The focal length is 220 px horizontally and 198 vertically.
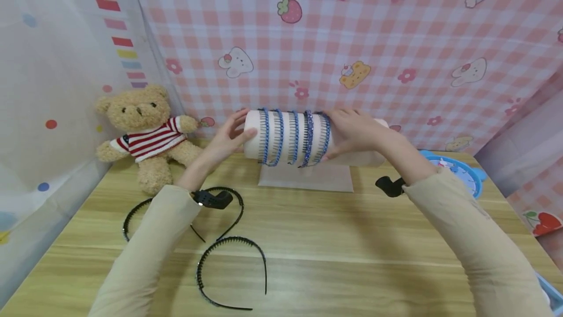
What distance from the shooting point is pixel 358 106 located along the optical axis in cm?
55.1

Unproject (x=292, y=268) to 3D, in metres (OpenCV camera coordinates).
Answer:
(0.016, 0.232, 0.416)

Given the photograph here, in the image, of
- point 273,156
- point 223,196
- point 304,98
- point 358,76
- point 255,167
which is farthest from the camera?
point 255,167

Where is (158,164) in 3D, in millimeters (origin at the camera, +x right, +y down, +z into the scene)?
(-298, 15, 522)

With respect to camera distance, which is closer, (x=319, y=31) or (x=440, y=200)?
(x=440, y=200)

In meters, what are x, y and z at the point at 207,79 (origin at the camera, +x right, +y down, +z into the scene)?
(-0.172, -0.199, 0.497)

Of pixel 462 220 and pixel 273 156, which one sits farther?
pixel 273 156

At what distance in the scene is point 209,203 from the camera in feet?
1.20

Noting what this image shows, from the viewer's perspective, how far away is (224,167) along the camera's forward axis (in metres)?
0.58

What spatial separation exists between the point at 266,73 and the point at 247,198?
0.32 metres

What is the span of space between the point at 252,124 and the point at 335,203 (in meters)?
0.29

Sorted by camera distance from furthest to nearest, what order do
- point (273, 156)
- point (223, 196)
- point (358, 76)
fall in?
point (358, 76), point (273, 156), point (223, 196)

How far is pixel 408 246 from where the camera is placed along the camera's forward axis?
0.45m

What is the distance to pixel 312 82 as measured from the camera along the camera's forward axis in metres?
0.51

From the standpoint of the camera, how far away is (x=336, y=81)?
497 mm

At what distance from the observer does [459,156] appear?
65.1cm

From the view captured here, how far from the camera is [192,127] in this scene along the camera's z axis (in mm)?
558

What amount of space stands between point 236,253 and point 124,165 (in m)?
0.40

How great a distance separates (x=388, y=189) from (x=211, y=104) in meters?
0.46

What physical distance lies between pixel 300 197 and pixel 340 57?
0.35 metres

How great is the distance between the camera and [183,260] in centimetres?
42.3

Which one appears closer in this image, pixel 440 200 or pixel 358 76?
pixel 440 200

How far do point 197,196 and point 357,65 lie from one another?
0.42m
